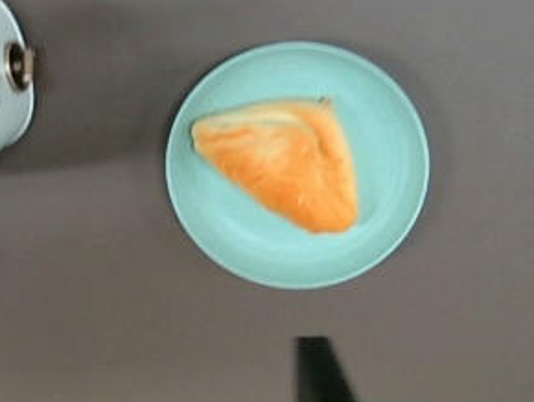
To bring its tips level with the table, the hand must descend 409 millimeters.
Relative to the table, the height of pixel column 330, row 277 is 18 millimeters.
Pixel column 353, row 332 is 0 millimeters above the table.
